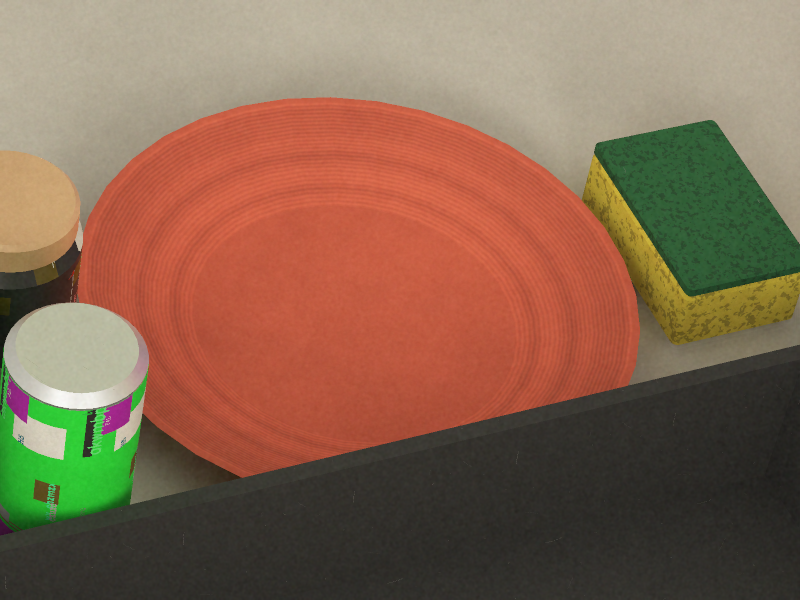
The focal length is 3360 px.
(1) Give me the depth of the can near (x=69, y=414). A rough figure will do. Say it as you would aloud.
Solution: One hundred twenty-one centimetres
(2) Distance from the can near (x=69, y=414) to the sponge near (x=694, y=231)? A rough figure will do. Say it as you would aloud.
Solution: Thirty-six centimetres
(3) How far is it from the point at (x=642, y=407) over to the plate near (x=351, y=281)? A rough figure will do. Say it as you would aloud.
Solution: Seventeen centimetres
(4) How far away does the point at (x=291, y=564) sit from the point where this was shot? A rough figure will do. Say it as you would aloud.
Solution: One hundred thirty-one centimetres
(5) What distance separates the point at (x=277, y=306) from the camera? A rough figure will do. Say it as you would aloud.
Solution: One hundred forty-three centimetres
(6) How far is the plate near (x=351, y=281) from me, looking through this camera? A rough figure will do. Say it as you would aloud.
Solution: One hundred forty-five centimetres
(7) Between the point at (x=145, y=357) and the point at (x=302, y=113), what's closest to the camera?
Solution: The point at (x=145, y=357)
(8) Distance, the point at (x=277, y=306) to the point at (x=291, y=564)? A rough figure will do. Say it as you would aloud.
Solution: Sixteen centimetres
